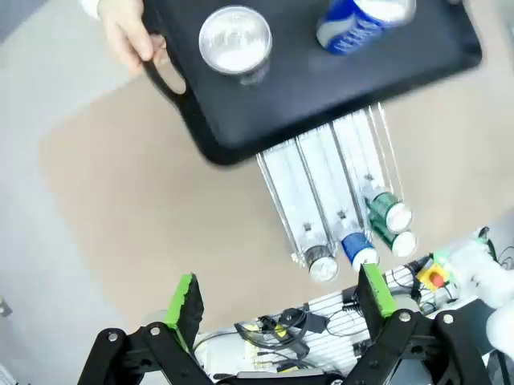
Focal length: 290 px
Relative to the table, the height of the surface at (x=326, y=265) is 12.7 cm.
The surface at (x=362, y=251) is 14.0 cm above the table.
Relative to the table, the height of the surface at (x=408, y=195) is 0.0 cm.
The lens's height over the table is 55.7 cm.
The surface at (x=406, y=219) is 14.0 cm above the table.
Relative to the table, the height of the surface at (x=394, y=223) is 14.2 cm.
